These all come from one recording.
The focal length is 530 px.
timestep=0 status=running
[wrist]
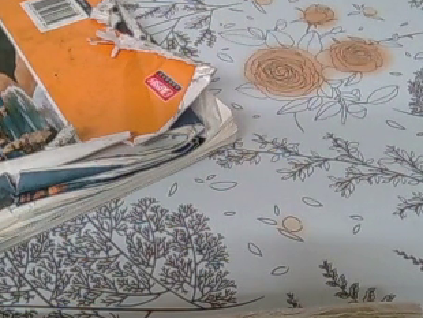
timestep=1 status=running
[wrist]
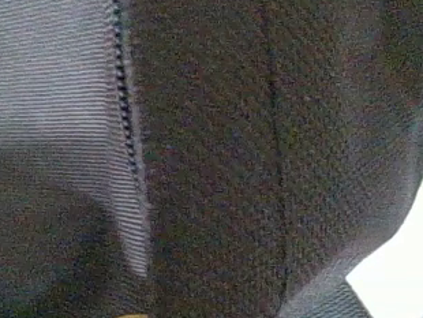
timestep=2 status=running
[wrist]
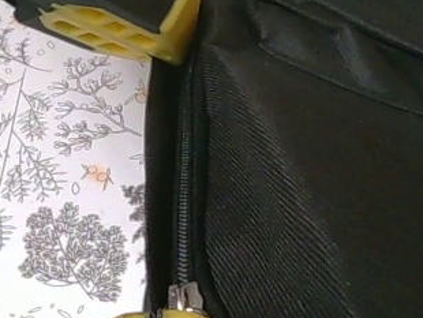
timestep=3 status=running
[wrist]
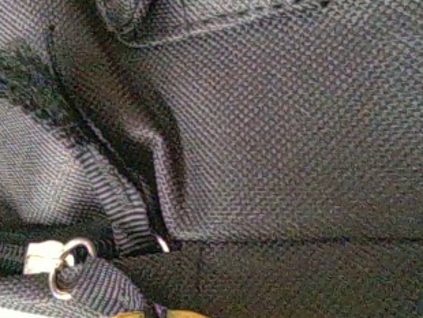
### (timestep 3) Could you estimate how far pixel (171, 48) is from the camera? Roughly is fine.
121 mm

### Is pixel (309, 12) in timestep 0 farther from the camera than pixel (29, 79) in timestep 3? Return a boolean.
True

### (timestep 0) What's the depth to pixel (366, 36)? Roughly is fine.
299 mm

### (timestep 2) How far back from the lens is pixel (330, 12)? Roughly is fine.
231 mm

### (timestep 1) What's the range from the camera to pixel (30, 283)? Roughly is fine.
153 mm

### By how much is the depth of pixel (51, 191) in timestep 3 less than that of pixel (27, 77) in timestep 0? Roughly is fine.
111 mm

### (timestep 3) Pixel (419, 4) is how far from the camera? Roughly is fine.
100 mm

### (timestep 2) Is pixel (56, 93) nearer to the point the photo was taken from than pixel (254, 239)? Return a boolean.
False

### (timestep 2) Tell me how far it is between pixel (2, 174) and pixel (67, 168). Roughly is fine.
42 mm

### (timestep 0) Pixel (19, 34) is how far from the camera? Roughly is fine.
270 mm

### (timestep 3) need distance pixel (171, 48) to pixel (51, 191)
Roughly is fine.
50 mm

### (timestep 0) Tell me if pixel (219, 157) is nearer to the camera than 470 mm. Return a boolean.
True

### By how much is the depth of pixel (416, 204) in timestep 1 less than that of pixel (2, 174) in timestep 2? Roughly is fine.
175 mm

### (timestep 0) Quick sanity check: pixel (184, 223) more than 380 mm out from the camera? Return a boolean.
False

